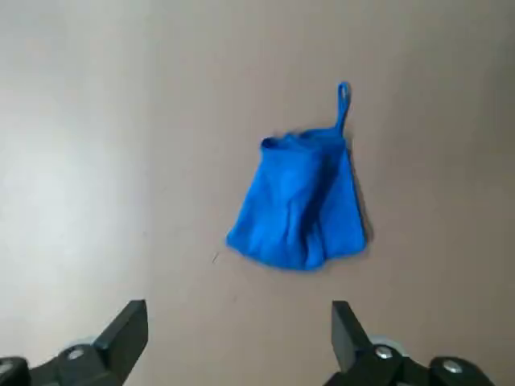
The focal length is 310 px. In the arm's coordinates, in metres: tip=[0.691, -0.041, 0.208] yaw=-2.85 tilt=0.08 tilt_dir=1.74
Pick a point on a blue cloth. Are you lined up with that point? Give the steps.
Blue cloth: pixel (299, 220)
Going straight down, the gripper lands at: (252, 211)
Error right in the picture ≈ 0.051 m
Error up in the picture ≈ -0.009 m
Picture right, in the arm's axes = (cos(yaw), sin(yaw)) = (cos(-2.85), sin(-2.85)) = (-0.958, -0.287)
Picture up, in the arm's axes = (-sin(yaw), cos(yaw)) = (0.287, -0.958)
Move = error right × picture right + error up × picture up = 0.051 × (-0.958, -0.287) + (-0.009) × (0.287, -0.958) = (-0.051, -0.006) m
Goal = tip + move = (0.691, -0.041) + (-0.051, -0.006) = (0.640, -0.047) m
Length of the move = √((-0.051)² + (-0.006)²) = 0.051 m
Lined up (within 0.02 m)? 0.051 ≥ 0.02, so no
